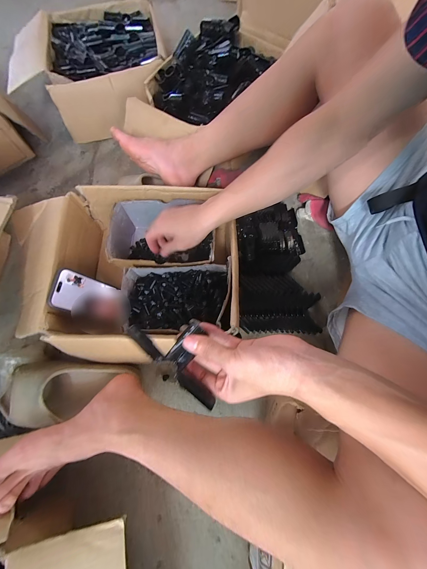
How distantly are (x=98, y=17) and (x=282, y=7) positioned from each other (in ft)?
1.795

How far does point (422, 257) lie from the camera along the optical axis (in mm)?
324

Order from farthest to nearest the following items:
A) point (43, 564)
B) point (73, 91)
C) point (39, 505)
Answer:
point (73, 91), point (39, 505), point (43, 564)

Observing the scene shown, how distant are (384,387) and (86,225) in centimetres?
55.9

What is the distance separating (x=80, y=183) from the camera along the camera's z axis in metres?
0.623

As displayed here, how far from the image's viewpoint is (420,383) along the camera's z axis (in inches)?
11.10

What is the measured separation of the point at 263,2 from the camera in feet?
1.960

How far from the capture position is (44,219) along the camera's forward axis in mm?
431

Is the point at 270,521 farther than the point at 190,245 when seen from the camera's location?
No

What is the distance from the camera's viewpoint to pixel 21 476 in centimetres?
31.4

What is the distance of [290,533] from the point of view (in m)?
0.225

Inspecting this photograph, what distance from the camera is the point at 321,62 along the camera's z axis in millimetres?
396

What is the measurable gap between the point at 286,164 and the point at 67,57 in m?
0.752

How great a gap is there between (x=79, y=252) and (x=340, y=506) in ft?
1.774

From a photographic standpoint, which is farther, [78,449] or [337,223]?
[337,223]

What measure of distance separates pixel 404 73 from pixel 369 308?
0.314m

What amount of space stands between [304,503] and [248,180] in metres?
0.410

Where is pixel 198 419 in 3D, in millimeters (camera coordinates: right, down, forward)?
(-22, 204, 339)

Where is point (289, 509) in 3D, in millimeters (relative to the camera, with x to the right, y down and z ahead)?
(77, 230, 229)

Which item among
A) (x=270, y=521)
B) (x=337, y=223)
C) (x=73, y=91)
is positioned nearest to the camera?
(x=270, y=521)

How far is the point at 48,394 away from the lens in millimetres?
419

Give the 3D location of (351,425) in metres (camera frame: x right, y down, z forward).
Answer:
(0.123, 0.125, 0.199)

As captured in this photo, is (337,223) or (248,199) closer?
(248,199)
